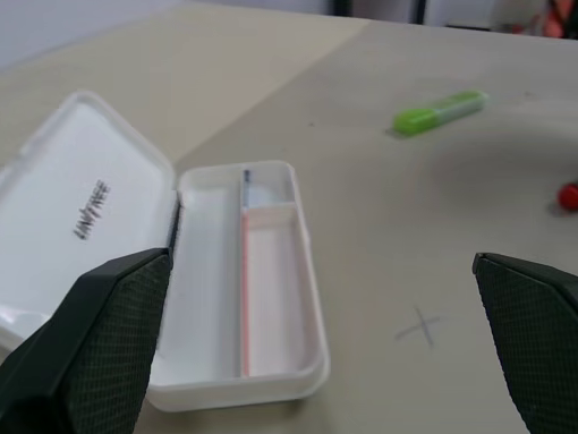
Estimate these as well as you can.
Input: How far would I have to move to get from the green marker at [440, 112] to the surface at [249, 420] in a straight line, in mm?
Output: 335 mm or so.
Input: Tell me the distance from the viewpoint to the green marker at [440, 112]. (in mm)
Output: Somewhere near 415 mm.
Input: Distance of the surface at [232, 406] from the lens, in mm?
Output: It's about 178 mm away.
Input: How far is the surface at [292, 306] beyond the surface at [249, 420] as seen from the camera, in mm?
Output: About 49 mm.
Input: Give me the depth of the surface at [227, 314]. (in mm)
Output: The camera is 228 mm from the surface at [227, 314].
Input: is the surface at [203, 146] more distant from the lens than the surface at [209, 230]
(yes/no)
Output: yes
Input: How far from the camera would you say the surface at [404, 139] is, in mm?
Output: 400 mm from the camera.
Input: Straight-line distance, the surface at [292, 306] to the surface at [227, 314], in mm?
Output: It comes to 34 mm.
